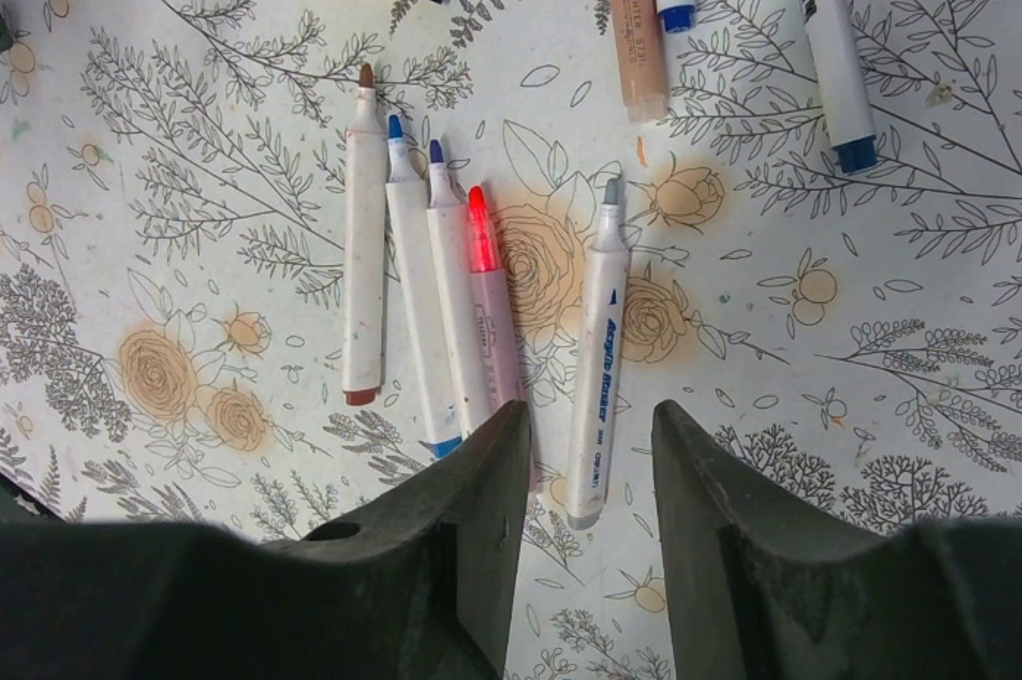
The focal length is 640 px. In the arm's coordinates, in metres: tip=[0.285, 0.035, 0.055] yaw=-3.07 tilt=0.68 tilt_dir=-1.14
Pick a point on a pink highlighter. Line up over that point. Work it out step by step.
Pink highlighter: pixel (493, 314)
Where the gripper would land: (638, 354)
Error right in the picture ≈ -0.044 m
Error up in the picture ≈ 0.013 m
Picture right, in the arm's axes = (cos(yaw), sin(yaw)) = (cos(-3.07), sin(-3.07)) = (-0.997, -0.072)
Picture up, in the arm's axes = (-sin(yaw), cos(yaw)) = (0.072, -0.997)
Move = error right × picture right + error up × picture up = -0.044 × (-0.997, -0.072) + 0.013 × (0.072, -0.997) = (0.045, -0.010) m
Target = tip + move = (0.285, 0.035) + (0.045, -0.010) = (0.330, 0.025) m
Distance to move = √(0.045² + (-0.010)²) = 0.046 m
Lined up to begin with (within 0.02 m)? 0.046 ≥ 0.02, so no
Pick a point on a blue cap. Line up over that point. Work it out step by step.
Blue cap: pixel (679, 16)
Where the gripper would land: (638, 354)
Error right in the picture ≈ 0.013 m
Error up in the picture ≈ 0.094 m
Picture right, in the arm's axes = (cos(yaw), sin(yaw)) = (cos(-3.07), sin(-3.07)) = (-0.997, -0.072)
Picture up, in the arm's axes = (-sin(yaw), cos(yaw)) = (0.072, -0.997)
Move = error right × picture right + error up × picture up = 0.013 × (-0.997, -0.072) + 0.094 × (0.072, -0.997) = (-0.006, -0.095) m
Target = tip + move = (0.285, 0.035) + (-0.006, -0.095) = (0.279, -0.060) m
Distance to move = √((-0.006)² + (-0.095)²) = 0.095 m
Lined up to begin with (within 0.02 m)? 0.095 ≥ 0.02, so no
